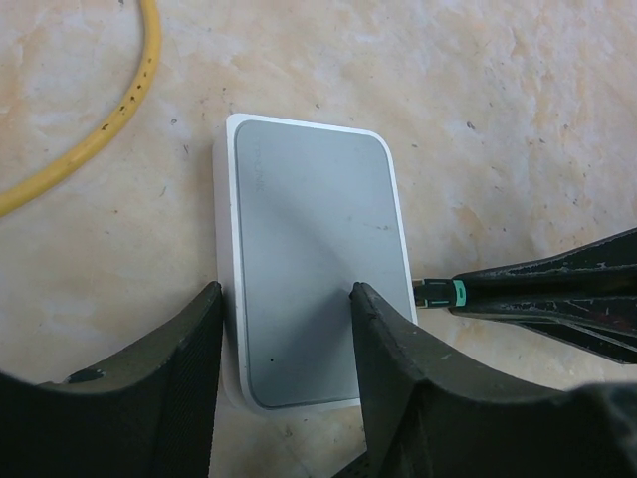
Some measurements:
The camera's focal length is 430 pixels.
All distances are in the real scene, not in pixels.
How far are the spot at pixel (580, 153) and the spot at pixel (186, 25) from each other? roughly 24.9cm
Give me the depth of the spot at pixel (612, 66). roughly 33.1cm
distance from camera to the spot at pixel (339, 309)? roughly 15.2cm
Hey, which is nearer the camera, the spot at pixel (580, 153) or the spot at pixel (245, 50)? the spot at pixel (245, 50)
Find the distance between the spot at pixel (507, 36) and the camera. roughly 28.1cm
How far is the spot at pixel (524, 124) from where the picture was taken? roughly 26.4cm
Compute the depth of the spot at pixel (186, 25) in camera coordinates. roughly 17.7cm
